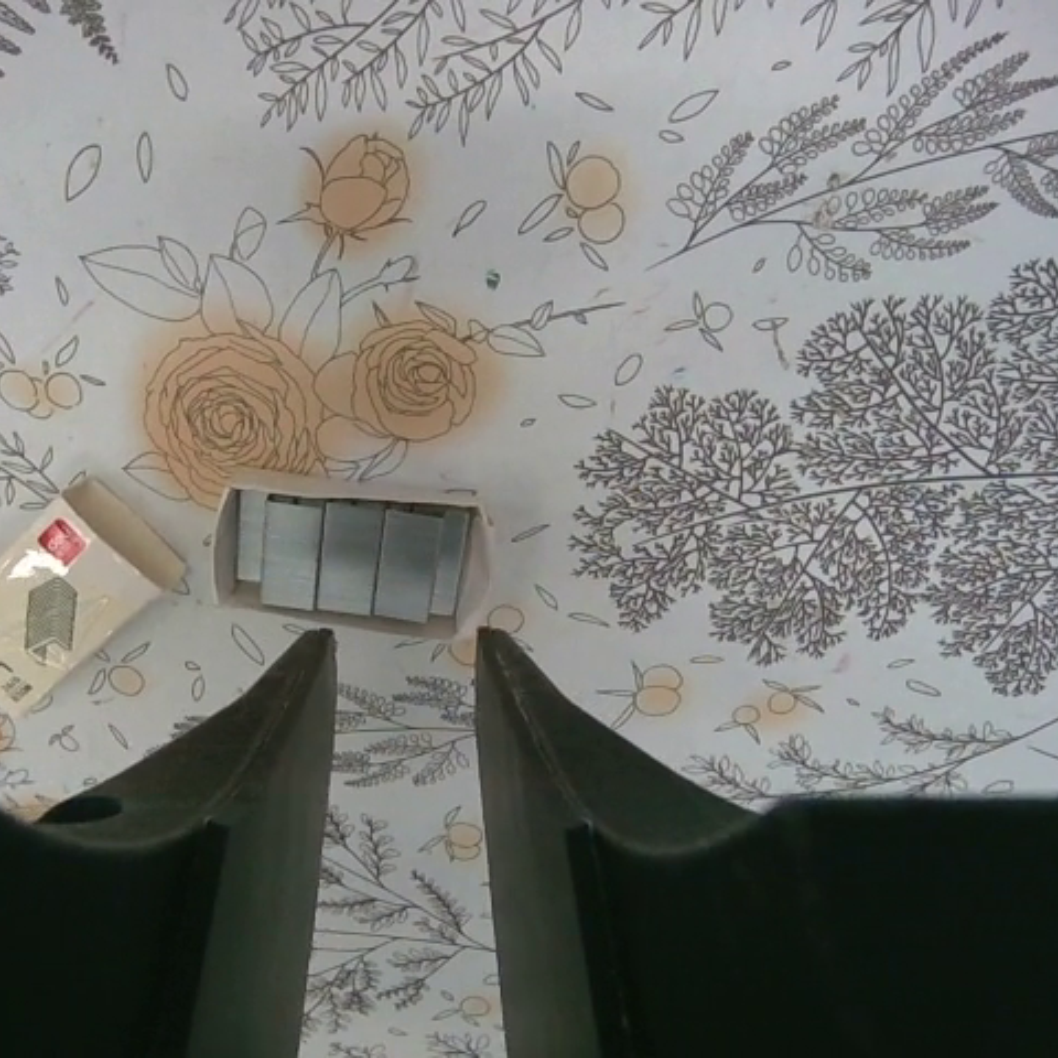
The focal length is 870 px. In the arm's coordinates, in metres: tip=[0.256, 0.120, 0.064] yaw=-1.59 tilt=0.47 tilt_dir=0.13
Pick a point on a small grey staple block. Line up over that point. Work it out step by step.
Small grey staple block: pixel (351, 523)
Spot straight below the gripper: (422, 551)
Error right in the picture ~ -0.015 m
Error up in the picture ~ 0.007 m
Picture right, in the arm's axes = (cos(yaw), sin(yaw)) = (cos(-1.59), sin(-1.59)) = (-0.019, -1.000)
Picture up, in the arm's axes = (-sin(yaw), cos(yaw)) = (1.000, -0.019)
Move = error right * picture right + error up * picture up = -0.015 * (-0.019, -1.000) + 0.007 * (1.000, -0.019) = (0.007, 0.015) m
New position = tip + move = (0.256, 0.120) + (0.007, 0.015) = (0.263, 0.135) m
Length of the move = sqrt(0.007**2 + 0.015**2) = 0.017 m
Lined up already (within 0.02 m)? 0.017 < 0.02, so yes
